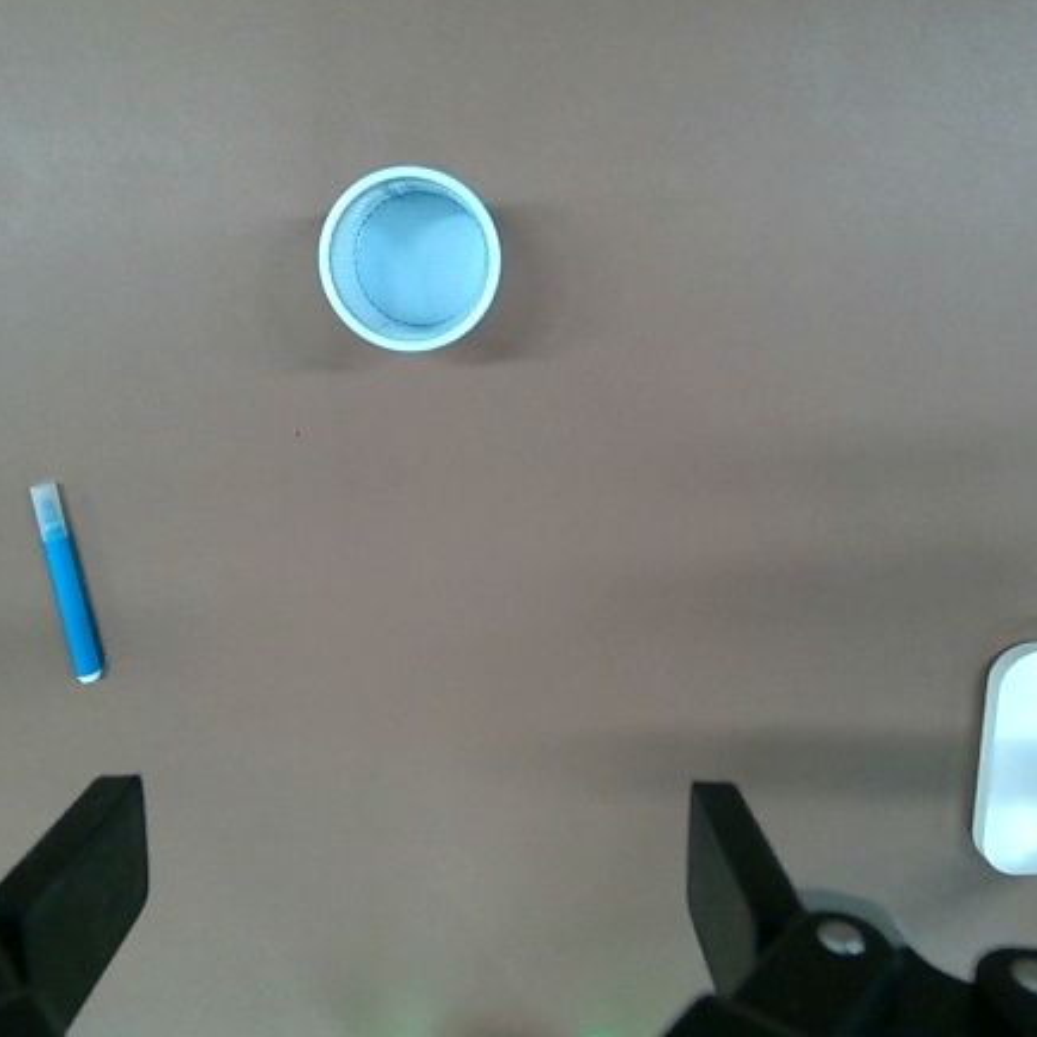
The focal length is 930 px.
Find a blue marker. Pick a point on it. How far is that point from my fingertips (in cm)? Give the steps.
Where the fingertips would meet: pixel (429, 804), depth ≈ 16.4 cm
Blue marker: pixel (46, 499), depth ≈ 57.5 cm
Ahead = object depth - fingertip depth = 57.5 - 16.4 = 41.1 cm
Right of the fingertips ≈ -26.7 cm
Down from the fingertips ≈ -4.0 cm
Straight-line distance = √(ahead² + right² + down²) = √(41.1² + (-26.7)² + (-4.0)²) = 49.2 cm
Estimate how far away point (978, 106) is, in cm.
53.7
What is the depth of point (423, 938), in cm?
65.4
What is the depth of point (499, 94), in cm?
53.1
